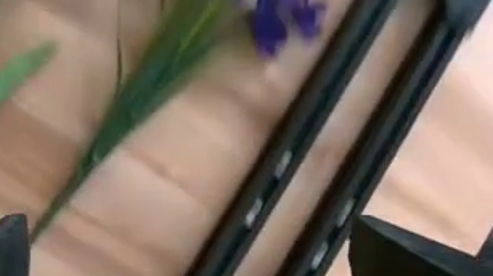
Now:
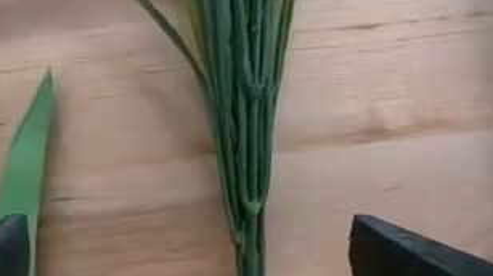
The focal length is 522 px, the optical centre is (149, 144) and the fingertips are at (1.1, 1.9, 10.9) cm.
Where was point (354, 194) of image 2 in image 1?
[136, 189]
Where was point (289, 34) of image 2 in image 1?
[162, 107]
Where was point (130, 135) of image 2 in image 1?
[66, 93]
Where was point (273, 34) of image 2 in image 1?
[156, 102]
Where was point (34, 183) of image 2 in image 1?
[14, 81]
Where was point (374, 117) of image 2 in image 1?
[167, 165]
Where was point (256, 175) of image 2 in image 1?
[105, 149]
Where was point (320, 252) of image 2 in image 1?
[105, 201]
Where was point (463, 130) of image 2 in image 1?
[192, 196]
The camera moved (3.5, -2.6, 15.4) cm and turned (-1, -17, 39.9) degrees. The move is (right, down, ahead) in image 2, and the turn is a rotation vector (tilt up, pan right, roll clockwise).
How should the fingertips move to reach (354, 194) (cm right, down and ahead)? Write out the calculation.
Same point in image 1: (136, 189)
Lens distortion: small
Corrected for the turn = (136, 189) rotated by (1, 17, -39.9) degrees = (312, 126)
Disparity in y = 126 - 194 = -68 px
Pixels from centre = 126 - 144 = -18 px
Depth = (focal length * move down - pixels from centre * move ahead) / disparity = (522 * (-2.6) - (-18) * 15.4) / (-68) = (-1357.2 - (-277.2)) / (-68) = -1080 / (-68) = 15.9 cm
Right of the camera = (x - centre x) * depth / focal length = (354 - 149) * 15.9 / 522 = 6.2 cm
Down from the camera = (y - centre y) * depth / focal length = (194 - 144) * 15.9 / 522 = 1.5 cm
Offset = (right, down, depth) - fingertips = (6.2, 1.5, 15.9) - (1.1, 1.9, 10.9) = (5.1, -0.4, 5.0) cm
Would closing now pinch that exact spot? no
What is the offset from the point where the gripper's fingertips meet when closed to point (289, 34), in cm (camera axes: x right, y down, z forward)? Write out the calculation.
Same point in image 1: (162, 107)
Lens distortion: small, but the point shifts too little to triangulate reliably
Estimated depth ≈ 16.2 cm
Right of the camera = (x - centre x) * depth / focal length = (289 - 149) * 16.2 / 522 = 4.3 cm
Down from the camera = (y - centre y) * depth / focal length = (34 - 144) * 16.2 / 522 = -3.4 cm
Offset = (right, down, depth) - fingertips = (4.3, -3.4, 16.2) - (1.1, 1.9, 10.9) = (3.2, -5.3, 5.3) cm
Would closing now pinch that exact spot? no
